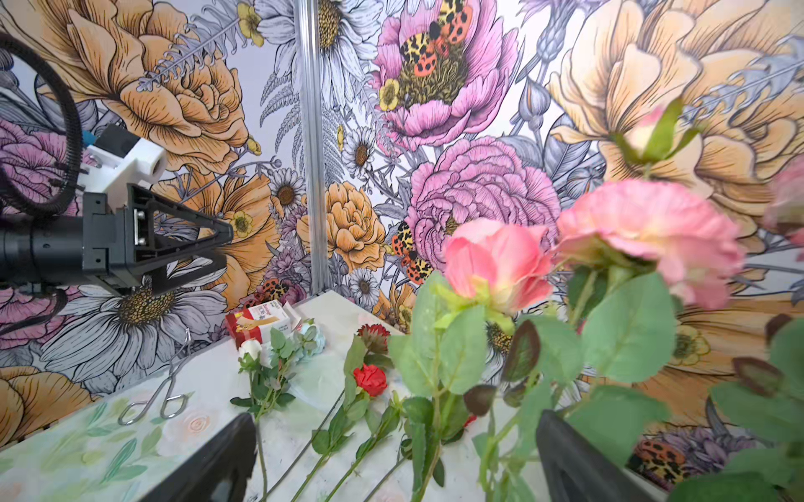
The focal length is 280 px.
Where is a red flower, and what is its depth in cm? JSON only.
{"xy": [369, 377], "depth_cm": 58.2}
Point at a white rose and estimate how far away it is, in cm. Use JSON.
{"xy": [249, 347], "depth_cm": 61.9}
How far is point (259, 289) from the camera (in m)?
0.793
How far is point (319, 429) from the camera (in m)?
0.520
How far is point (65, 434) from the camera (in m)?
0.476
